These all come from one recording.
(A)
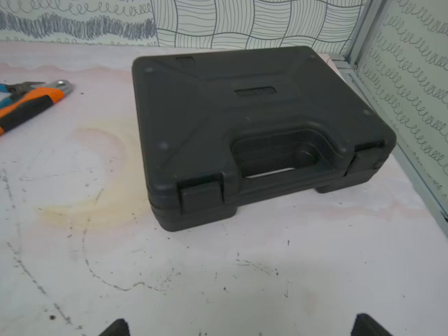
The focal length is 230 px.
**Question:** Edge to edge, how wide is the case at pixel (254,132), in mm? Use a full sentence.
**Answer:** Edge to edge, the case at pixel (254,132) spans 220 mm.

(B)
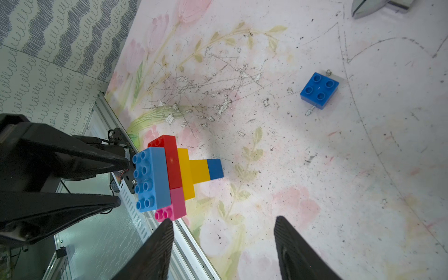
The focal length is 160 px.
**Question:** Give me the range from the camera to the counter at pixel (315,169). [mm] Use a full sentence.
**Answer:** The estimated depth of the counter at pixel (315,169) from the camera is 210 mm.

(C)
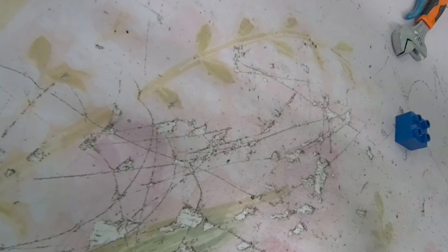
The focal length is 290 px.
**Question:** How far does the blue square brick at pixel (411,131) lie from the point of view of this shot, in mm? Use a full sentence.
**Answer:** The distance between the lens and the blue square brick at pixel (411,131) is 330 mm.

